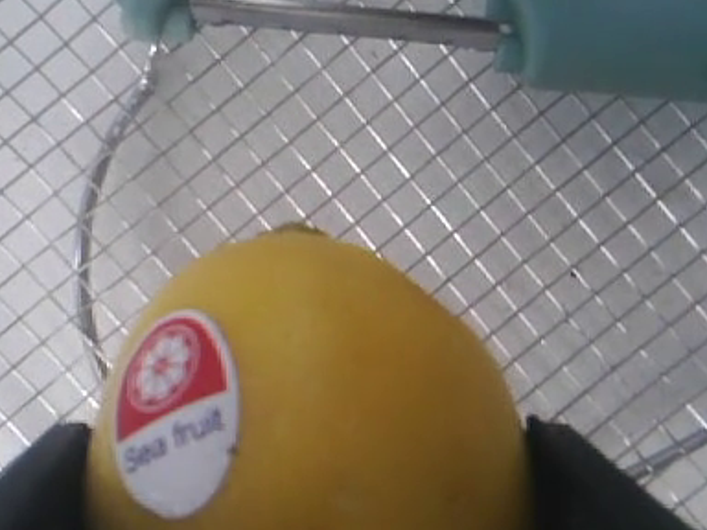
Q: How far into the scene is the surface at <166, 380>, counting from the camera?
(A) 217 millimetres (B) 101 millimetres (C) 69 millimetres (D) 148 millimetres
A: B
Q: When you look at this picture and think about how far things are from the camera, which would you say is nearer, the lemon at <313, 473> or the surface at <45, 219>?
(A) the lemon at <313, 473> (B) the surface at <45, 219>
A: A
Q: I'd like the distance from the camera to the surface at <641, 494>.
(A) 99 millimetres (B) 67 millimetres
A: A
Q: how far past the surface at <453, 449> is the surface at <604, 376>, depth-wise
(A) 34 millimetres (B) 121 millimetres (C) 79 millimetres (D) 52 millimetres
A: C
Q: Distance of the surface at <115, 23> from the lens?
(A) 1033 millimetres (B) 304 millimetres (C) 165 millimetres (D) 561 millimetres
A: C
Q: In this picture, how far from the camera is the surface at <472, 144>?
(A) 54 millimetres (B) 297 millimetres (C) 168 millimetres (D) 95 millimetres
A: C
